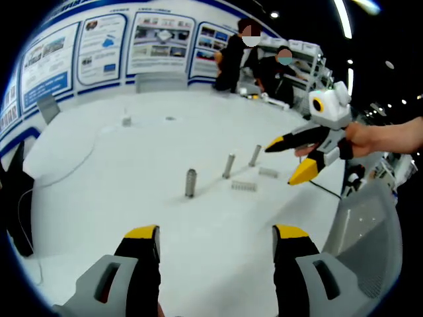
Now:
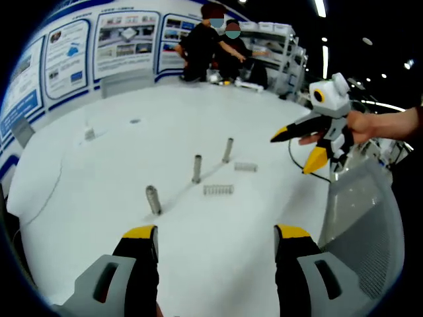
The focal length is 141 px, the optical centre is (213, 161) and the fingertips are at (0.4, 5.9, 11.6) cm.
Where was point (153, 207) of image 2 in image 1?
[188, 190]
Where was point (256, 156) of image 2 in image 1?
[278, 165]
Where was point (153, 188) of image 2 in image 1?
[194, 171]
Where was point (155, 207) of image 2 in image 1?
[190, 189]
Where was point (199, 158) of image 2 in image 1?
[232, 157]
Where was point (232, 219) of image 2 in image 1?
[253, 212]
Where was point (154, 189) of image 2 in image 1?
[195, 173]
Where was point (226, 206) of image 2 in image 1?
[249, 202]
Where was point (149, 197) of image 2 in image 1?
[189, 178]
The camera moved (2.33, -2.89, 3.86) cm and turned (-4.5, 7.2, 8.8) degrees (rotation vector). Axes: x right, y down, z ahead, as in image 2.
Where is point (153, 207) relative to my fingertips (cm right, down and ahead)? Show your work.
Match in image 1: (188, 190)
Lens distortion: too large to triangulate
Depth by eye ≈ 18.0 cm
Right of the camera ≈ -8.6 cm
Down from the camera ≈ 6.6 cm
From the fingertips = (right, down, depth) - fingertips = (-8.6, 6.6, 18.0) - (0.4, 5.9, 11.6) = (-9.0, 0.7, 6.4) cm
Would the fingertips close on that exact spot? no
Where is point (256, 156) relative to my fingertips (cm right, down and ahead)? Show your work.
Match in image 1: (278, 165)
Lens distortion: small
With the camera's turn undone = (278, 165) rotated by (4.5, -7.2, -8.8) degrees = (257, 146)
Disparity in y = 146 - 156 = -10 px
Pixels from centre = 146 - 161 = -15 px
Depth = (focal length · move down - pixels from centre · move ahead) / disparity = (141 · (-2.89) - (-15) · 3.86) / (-10) = (-407.49 - (-57.9)) / (-10) = -349.59 / (-10) = 35.0 cm
Right of the camera ≈ 11.0 cm
Down from the camera ≈ -1.3 cm
From the fingertips = (right, down, depth) - fingertips = (11.0, -1.3, 35.0) - (0.4, 5.9, 11.6) = (10.6, -7.2, 23.4) cm
Would the fingertips close on that exact spot? no
